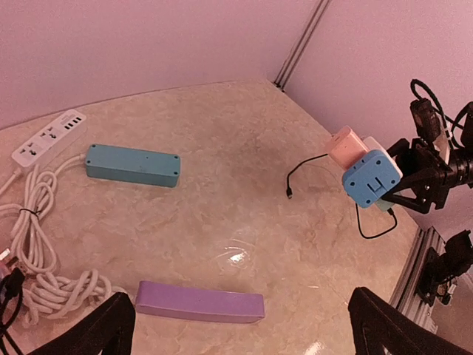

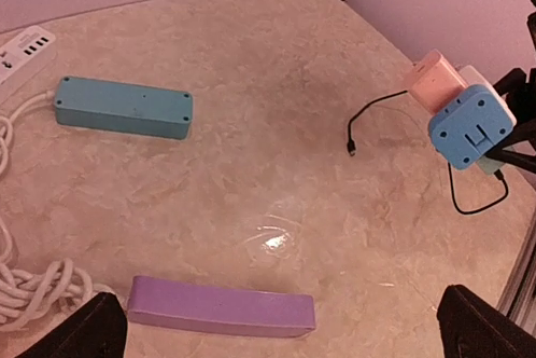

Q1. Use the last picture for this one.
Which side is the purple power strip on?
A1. left

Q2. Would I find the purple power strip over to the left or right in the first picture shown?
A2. left

